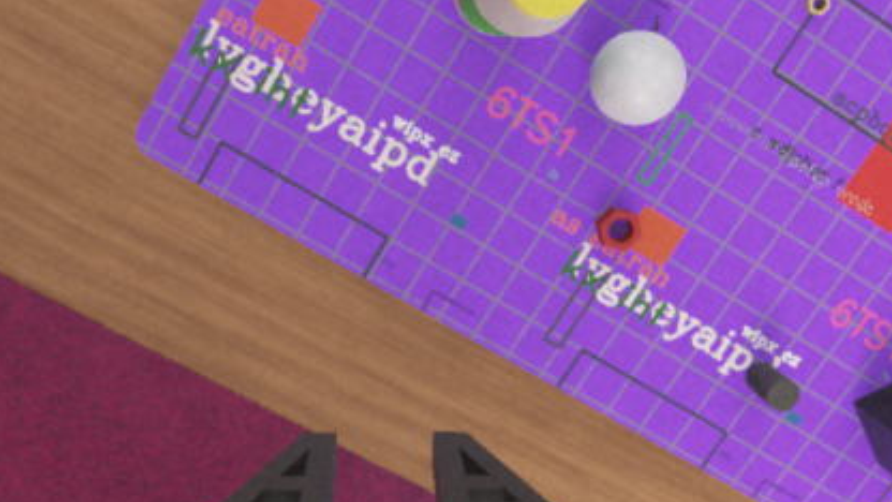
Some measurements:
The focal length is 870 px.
Is the gap between the fingertips and the nut at (824, 3) smaller than 7 in? Write 1 for yes and 0 for no.
0
Operator question: is the cap at (772, 387) on the right of the gripper? Write 1 for yes and 0 for no.
1
Is it a move to the right to line the TCP up with the ball at (637, 78)? Write 1 for yes and 0 for no.
1
Quick check: fingertips to the nut at (627, 237), along the approach axis, how far? No need to be exact.
Around 12 in
Would you need to slide right to line up with the nut at (627, 237)? Write 1 for yes and 0 for no.
1
How far must the fingertips go to be at point (43, 99)? No need to be exact.
Around 14 in
How much more must the gripper move forward for its fingers to be level with the ball at (637, 78)? No need to be exact.
Around 11 in
